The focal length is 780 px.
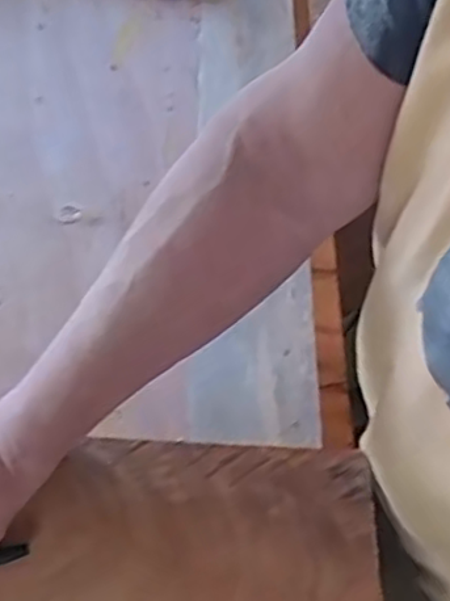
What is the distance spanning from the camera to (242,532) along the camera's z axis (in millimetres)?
501

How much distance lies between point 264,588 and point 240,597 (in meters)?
0.02

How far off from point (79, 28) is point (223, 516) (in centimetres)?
48.0

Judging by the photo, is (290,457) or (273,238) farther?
(290,457)

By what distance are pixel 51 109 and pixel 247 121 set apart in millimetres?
330

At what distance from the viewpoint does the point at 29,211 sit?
61.8cm

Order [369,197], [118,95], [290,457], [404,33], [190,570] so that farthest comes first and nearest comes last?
[118,95] → [290,457] → [190,570] → [369,197] → [404,33]

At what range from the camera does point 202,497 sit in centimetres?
51.0

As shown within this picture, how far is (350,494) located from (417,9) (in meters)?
0.32

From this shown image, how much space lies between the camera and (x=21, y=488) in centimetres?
44.9

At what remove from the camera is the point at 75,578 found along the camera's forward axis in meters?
0.47

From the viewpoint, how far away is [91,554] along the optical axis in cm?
48.0

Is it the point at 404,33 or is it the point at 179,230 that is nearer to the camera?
the point at 404,33

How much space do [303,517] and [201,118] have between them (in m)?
0.36

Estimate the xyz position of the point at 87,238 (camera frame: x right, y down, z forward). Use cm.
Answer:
(-10.9, -4.9, 61.0)

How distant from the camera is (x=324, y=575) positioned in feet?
1.62

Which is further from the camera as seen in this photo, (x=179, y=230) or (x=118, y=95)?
(x=118, y=95)

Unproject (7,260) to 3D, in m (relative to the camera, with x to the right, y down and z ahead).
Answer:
(-0.168, -0.031, 0.591)

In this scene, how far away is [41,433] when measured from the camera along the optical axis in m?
0.44

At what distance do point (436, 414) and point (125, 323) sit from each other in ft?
0.55

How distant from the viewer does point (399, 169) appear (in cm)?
38.1

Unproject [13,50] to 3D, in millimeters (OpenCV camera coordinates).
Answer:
(-196, -232, 707)

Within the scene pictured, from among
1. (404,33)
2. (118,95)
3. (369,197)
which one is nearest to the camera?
(404,33)
